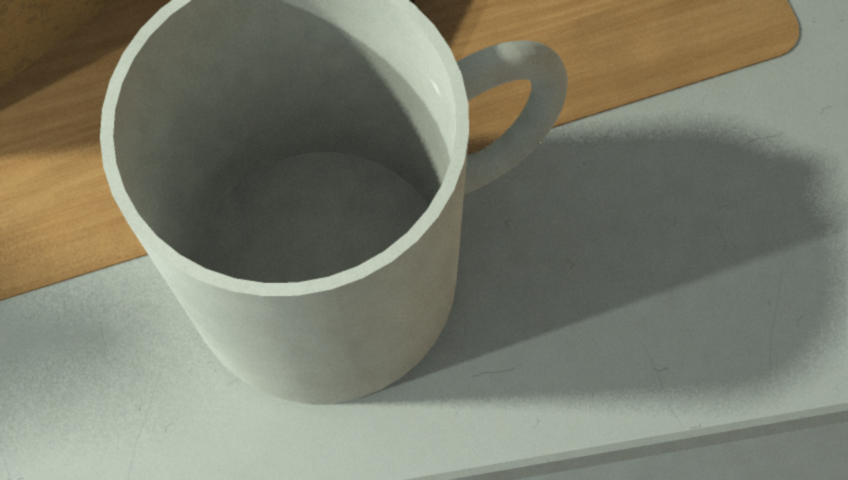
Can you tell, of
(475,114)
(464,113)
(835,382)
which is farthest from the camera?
(475,114)

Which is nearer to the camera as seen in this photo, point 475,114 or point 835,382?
point 835,382

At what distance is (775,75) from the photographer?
0.41 meters

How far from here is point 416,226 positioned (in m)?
0.27

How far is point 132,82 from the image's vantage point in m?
0.29

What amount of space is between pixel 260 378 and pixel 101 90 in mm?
121

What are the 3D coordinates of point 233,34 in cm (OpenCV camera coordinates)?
(-4.9, -5.3, 31.4)

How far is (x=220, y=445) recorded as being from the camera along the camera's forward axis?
36.7 centimetres

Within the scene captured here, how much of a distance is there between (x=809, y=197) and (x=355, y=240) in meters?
0.15

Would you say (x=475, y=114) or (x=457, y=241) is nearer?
(x=457, y=241)

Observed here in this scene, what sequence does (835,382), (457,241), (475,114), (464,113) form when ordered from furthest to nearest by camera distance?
(475,114) > (835,382) > (457,241) > (464,113)

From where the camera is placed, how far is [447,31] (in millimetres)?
414

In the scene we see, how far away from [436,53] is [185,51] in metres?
0.07

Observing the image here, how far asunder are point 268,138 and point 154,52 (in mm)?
85

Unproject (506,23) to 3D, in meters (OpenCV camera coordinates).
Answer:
(0.028, -0.074, 0.415)

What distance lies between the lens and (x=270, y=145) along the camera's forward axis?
381 mm

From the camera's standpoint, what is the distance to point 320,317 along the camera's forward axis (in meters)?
0.28

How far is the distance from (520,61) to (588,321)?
10.7 cm

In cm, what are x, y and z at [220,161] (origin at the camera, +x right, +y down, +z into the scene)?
(-6.1, -2.4, 36.8)

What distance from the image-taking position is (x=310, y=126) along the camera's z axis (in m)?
0.38

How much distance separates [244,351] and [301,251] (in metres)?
0.07

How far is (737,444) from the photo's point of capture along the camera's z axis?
1.13 metres
